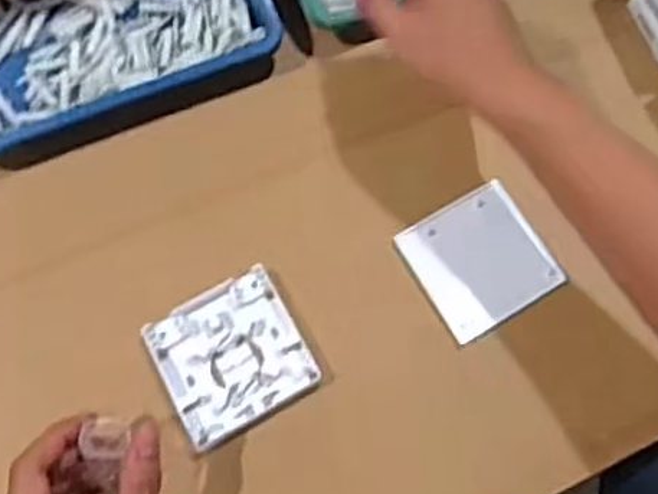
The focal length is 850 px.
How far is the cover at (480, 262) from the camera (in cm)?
57.9
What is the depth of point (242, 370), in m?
0.536
